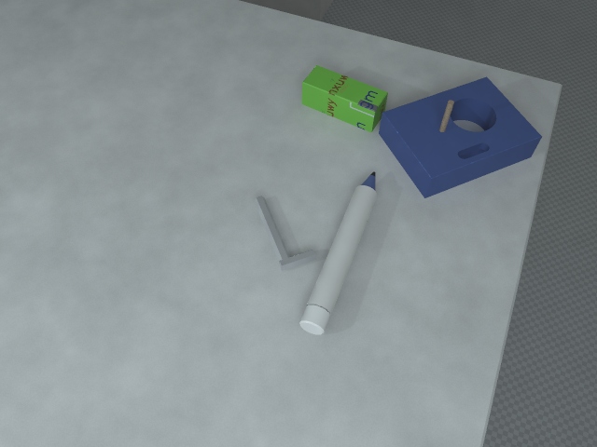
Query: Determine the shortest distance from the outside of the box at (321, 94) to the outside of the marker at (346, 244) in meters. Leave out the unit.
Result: 0.050
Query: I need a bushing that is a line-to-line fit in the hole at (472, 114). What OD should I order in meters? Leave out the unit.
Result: 0.038
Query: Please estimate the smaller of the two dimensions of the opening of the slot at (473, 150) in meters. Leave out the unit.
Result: 0.009
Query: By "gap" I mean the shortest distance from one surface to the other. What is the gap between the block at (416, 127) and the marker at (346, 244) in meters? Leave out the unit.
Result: 0.028
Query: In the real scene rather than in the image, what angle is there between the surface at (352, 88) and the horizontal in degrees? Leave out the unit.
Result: 0
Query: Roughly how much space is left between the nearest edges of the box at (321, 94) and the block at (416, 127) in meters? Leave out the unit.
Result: 0.005
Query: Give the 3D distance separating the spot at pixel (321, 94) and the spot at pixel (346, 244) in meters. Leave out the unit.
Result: 0.150
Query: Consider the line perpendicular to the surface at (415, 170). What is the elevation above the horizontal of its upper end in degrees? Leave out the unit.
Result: 0
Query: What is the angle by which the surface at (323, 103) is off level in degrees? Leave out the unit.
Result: 90
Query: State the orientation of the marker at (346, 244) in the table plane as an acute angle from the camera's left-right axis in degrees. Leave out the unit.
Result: 69
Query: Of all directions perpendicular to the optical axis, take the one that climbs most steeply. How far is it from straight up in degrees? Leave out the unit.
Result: 57
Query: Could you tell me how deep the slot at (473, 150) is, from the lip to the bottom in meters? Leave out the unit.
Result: 0.007
